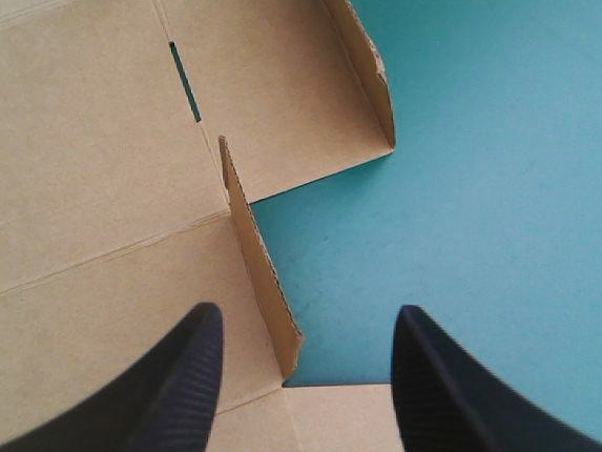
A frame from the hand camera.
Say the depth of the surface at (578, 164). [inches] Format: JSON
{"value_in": 11.8}

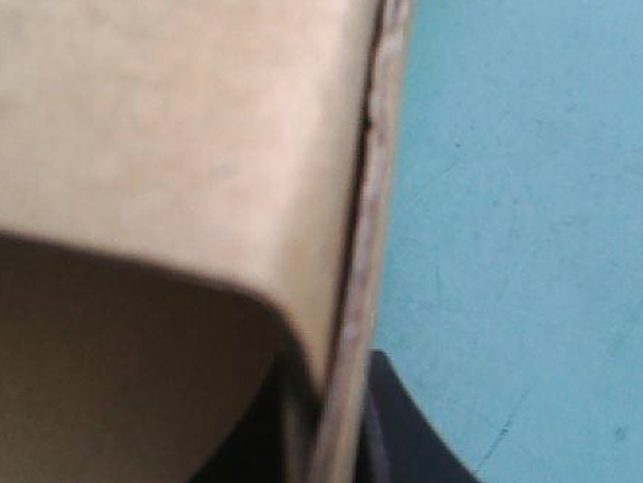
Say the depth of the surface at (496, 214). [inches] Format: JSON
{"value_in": 10.3}

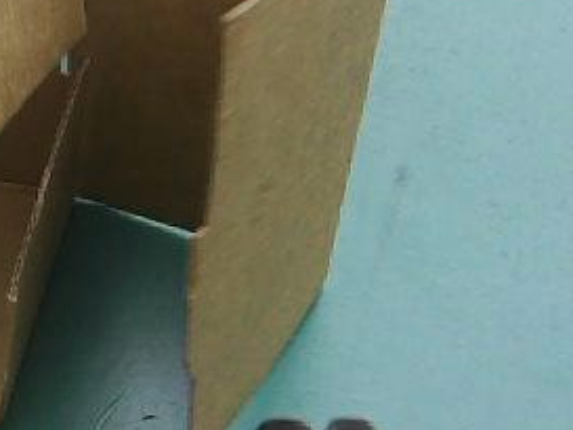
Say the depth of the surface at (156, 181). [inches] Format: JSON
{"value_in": 14.9}

